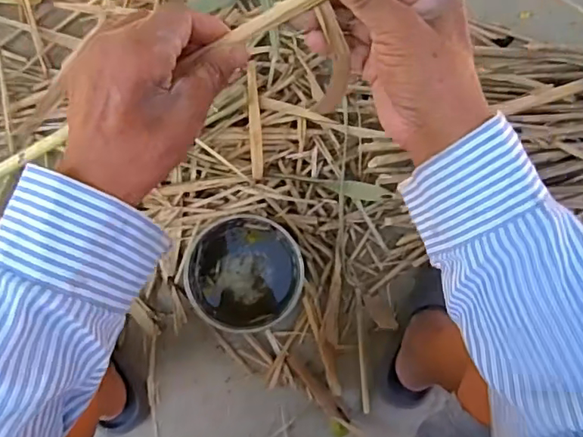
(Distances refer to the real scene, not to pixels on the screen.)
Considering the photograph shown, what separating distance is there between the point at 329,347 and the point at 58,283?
1.898 ft

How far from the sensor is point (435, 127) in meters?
0.314

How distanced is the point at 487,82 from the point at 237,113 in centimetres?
38.0

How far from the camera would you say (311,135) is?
2.657ft

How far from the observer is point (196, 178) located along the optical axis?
0.786 m

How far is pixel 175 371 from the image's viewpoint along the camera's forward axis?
0.808 metres

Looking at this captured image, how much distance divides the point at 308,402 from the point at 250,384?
93 millimetres

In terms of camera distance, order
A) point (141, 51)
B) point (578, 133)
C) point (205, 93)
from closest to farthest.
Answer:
point (141, 51)
point (205, 93)
point (578, 133)

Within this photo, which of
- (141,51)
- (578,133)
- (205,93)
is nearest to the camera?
(141,51)

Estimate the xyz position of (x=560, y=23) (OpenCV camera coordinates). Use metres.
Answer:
(0.454, -0.330, 0.897)

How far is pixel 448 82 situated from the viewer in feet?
0.988

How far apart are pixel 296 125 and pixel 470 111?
0.518 m

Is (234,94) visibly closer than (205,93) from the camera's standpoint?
No

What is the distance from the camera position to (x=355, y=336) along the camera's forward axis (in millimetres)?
834

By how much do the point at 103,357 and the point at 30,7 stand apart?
69.4 cm

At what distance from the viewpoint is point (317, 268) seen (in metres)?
0.825

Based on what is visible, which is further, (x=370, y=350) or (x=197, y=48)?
(x=370, y=350)

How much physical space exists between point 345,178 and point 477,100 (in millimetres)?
531

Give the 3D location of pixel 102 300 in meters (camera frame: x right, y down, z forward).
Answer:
(-0.105, 0.046, 0.304)

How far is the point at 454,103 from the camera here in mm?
302

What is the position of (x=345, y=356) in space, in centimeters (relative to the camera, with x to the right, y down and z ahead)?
(8.5, 21.5, 83.8)

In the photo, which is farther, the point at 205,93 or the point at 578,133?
the point at 578,133

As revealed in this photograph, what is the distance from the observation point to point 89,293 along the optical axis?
297 mm
